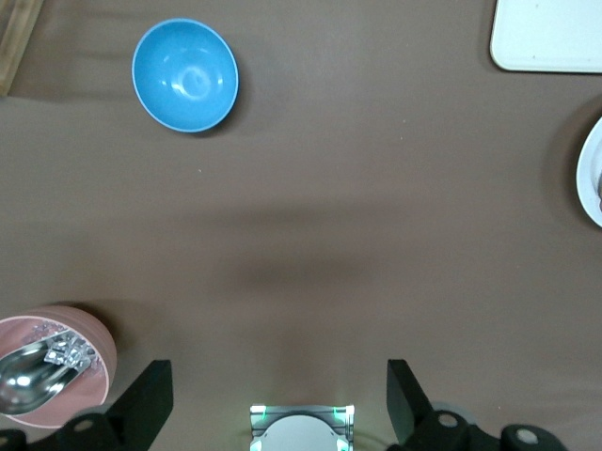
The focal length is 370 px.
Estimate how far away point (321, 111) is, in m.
0.52
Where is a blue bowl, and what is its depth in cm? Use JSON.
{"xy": [184, 70], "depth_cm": 49.2}
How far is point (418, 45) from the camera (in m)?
0.50
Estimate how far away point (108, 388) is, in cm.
54.6
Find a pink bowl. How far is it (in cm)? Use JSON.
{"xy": [87, 392], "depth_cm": 59.0}
